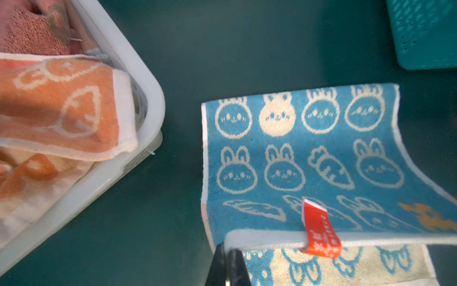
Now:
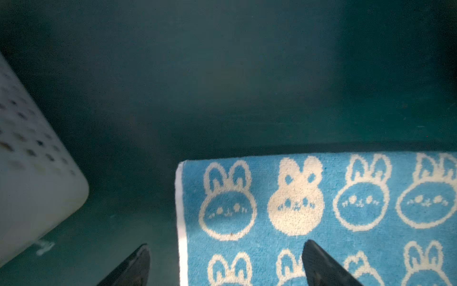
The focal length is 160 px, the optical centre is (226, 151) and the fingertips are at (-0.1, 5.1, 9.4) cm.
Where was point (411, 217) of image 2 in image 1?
[355, 123]
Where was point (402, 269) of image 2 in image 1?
[353, 156]
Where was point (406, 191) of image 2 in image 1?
[350, 105]
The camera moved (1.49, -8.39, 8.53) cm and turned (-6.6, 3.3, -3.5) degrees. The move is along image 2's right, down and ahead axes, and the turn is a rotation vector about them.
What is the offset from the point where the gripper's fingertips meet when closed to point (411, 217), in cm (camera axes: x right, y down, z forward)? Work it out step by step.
In image 1: (355, 123)
Lens distortion: small, but non-square pixels can throw off triangulation
Depth: about 14.8 cm
Right of the camera: about 17.3 cm
Down from the camera: about 5.6 cm
Offset = (right, down, depth) - fingertips = (17.3, 5.6, 14.8) - (-0.1, 5.1, 9.4) = (17.4, 0.5, 5.4) cm
Between the fingers? no
